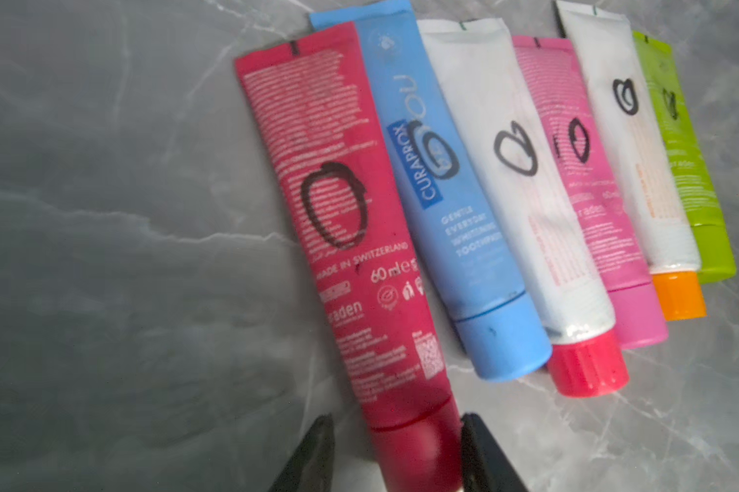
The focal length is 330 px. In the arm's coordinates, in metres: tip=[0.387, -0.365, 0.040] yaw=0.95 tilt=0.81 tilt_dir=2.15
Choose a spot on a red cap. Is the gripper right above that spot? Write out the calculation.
Red cap: pixel (419, 448)
Going straight down, the gripper lands at: (405, 429)
Gap right in the picture ≈ 0.002 m
Gap up in the picture ≈ -0.003 m
Picture right, in the arm's axes = (cos(yaw), sin(yaw)) = (cos(0.95), sin(0.95)) = (0.582, 0.813)
Picture up, in the arm's axes = (-sin(yaw), cos(yaw)) = (-0.813, 0.582)
Move = gap right · picture right + gap up · picture up = 0.002 · (0.582, 0.813) + (-0.003) · (-0.813, 0.582) = (0.004, 0.000) m
Target = tip + move = (0.387, -0.365) + (0.004, 0.000) = (0.391, -0.365) m
Length of the move = √(0.004² + 0.000²) = 0.004 m
Lined up (within 0.02 m)? 0.004 < 0.02, so yes
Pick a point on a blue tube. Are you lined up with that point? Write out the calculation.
Blue tube: pixel (452, 224)
Going straight down, the gripper lands at: (405, 429)
Gap right in the picture ≈ 0.015 m
Gap up in the picture ≈ 0.060 m
Picture right, in the arm's axes = (cos(yaw), sin(yaw)) = (cos(0.95), sin(0.95)) = (0.582, 0.813)
Picture up, in the arm's axes = (-sin(yaw), cos(yaw)) = (-0.813, 0.582)
Move = gap right · picture right + gap up · picture up = 0.015 · (0.582, 0.813) + 0.060 · (-0.813, 0.582) = (-0.040, 0.047) m
Target = tip + move = (0.387, -0.365) + (-0.040, 0.047) = (0.347, -0.318) m
Length of the move = √((-0.040)² + 0.047²) = 0.062 m
Lined up (within 0.02 m)? 0.062 ≥ 0.02, so no
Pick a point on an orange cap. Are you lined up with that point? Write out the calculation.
Orange cap: pixel (678, 285)
Going straight down, the gripper lands at: (405, 429)
Gap right in the picture ≈ 0.126 m
Gap up in the picture ≈ 0.046 m
Picture right, in the arm's axes = (cos(yaw), sin(yaw)) = (cos(0.95), sin(0.95)) = (0.582, 0.813)
Picture up, in the arm's axes = (-sin(yaw), cos(yaw)) = (-0.813, 0.582)
Move = gap right · picture right + gap up · picture up = 0.126 · (0.582, 0.813) + 0.046 · (-0.813, 0.582) = (0.036, 0.129) m
Target = tip + move = (0.387, -0.365) + (0.036, 0.129) = (0.423, -0.236) m
Length of the move = √(0.036² + 0.129²) = 0.134 m
Lined up (within 0.02 m)? 0.134 ≥ 0.02, so no
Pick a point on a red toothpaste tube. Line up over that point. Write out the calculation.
Red toothpaste tube: pixel (305, 83)
Going straight down, the gripper lands at: (405, 429)
Gap right in the picture ≈ -0.036 m
Gap up in the picture ≈ 0.100 m
Picture right, in the arm's axes = (cos(yaw), sin(yaw)) = (cos(0.95), sin(0.95)) = (0.582, 0.813)
Picture up, in the arm's axes = (-sin(yaw), cos(yaw)) = (-0.813, 0.582)
Move = gap right · picture right + gap up · picture up = -0.036 · (0.582, 0.813) + 0.100 · (-0.813, 0.582) = (-0.102, 0.029) m
Target = tip + move = (0.387, -0.365) + (-0.102, 0.029) = (0.285, -0.336) m
Length of the move = √((-0.102)² + 0.029²) = 0.106 m
Lined up before the move (within 0.02 m)? 0.106 ≥ 0.02, so no
